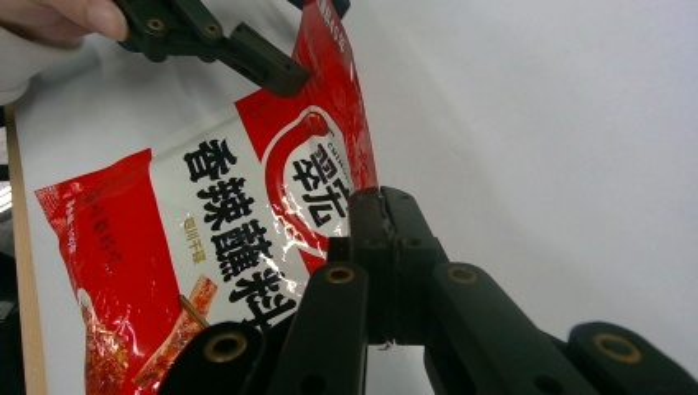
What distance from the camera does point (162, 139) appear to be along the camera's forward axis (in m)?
0.226

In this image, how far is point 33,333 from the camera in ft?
0.636

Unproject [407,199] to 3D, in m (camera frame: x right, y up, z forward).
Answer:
(0.019, -0.001, 0.113)

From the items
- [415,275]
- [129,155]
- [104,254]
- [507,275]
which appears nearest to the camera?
[415,275]

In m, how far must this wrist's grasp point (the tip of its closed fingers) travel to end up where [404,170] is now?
0.079

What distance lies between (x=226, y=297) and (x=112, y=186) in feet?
0.326

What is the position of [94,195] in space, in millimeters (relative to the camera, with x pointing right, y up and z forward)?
(-144, 1, 201)

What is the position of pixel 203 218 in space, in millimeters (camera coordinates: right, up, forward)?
(-76, -11, 187)

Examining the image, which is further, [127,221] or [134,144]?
[134,144]

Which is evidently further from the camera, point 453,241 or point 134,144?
point 134,144

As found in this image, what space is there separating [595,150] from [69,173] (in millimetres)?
305

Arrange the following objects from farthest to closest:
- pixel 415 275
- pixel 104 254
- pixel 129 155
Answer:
1. pixel 129 155
2. pixel 104 254
3. pixel 415 275

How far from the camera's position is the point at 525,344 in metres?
0.053

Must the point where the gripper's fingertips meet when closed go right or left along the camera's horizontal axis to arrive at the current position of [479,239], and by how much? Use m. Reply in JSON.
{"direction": "right", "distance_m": 0.052}

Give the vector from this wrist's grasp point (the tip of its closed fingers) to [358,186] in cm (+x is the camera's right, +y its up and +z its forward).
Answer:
(-0.4, 1.1, 5.6)

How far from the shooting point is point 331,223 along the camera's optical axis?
0.177m

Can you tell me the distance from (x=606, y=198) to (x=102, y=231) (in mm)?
248

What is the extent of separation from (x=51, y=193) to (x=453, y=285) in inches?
9.53

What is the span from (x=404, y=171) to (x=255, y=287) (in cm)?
9.3

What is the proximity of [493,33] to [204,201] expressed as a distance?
18.9 centimetres

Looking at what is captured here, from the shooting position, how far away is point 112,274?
0.174m

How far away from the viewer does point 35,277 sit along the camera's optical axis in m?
0.207

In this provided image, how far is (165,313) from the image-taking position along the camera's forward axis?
0.537ft

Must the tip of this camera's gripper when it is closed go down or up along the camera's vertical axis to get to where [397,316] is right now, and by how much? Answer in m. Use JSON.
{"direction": "down", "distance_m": 0.020}

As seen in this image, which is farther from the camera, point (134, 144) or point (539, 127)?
point (134, 144)

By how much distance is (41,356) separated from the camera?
188 millimetres

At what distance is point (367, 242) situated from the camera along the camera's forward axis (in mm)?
83
